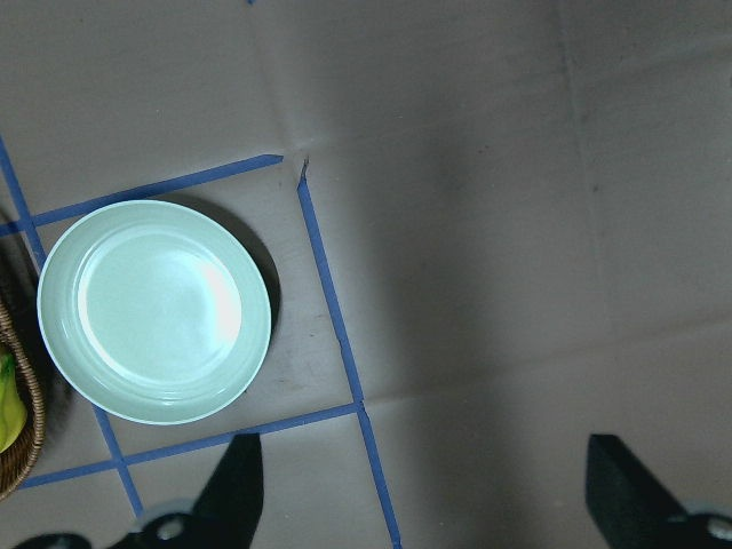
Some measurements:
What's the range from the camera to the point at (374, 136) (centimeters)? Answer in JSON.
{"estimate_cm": 44.7}

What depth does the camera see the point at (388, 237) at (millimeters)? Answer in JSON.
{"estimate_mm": 464}

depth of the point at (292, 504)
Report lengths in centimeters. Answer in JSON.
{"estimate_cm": 51.5}

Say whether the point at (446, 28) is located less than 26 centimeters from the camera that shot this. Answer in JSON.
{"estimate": false}

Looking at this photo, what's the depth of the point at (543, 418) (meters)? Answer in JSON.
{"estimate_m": 0.499}

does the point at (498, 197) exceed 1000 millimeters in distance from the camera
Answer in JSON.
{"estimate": false}

